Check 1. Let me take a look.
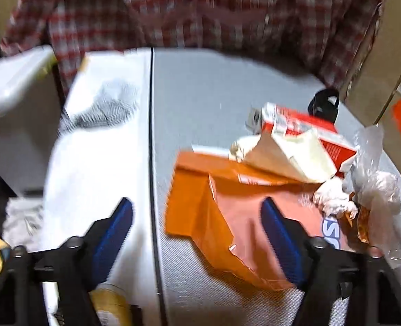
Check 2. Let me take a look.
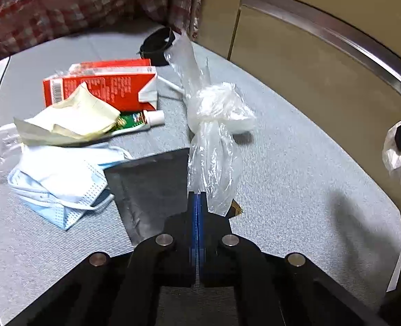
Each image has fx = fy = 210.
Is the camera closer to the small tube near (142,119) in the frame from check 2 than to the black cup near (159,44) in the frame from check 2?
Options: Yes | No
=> Yes
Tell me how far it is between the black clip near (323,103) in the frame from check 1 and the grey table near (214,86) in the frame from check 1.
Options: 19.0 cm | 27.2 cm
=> 19.0 cm
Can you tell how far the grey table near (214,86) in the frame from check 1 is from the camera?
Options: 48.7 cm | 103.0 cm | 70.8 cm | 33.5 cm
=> 33.5 cm
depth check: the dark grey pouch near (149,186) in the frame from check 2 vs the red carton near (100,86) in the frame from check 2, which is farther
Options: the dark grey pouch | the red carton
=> the red carton
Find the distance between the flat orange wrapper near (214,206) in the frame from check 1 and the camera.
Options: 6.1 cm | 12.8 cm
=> 12.8 cm
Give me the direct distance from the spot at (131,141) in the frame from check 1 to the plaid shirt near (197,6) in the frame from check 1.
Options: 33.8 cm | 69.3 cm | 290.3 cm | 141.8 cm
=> 33.8 cm
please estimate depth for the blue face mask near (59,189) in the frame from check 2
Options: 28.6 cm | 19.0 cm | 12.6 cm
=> 12.6 cm
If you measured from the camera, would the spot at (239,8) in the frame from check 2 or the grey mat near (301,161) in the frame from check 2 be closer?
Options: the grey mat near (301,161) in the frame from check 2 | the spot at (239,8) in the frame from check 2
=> the grey mat near (301,161) in the frame from check 2
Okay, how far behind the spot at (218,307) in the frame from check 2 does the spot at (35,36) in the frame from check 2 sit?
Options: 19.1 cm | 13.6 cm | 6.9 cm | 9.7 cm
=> 19.1 cm
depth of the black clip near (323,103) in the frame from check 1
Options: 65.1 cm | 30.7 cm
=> 30.7 cm
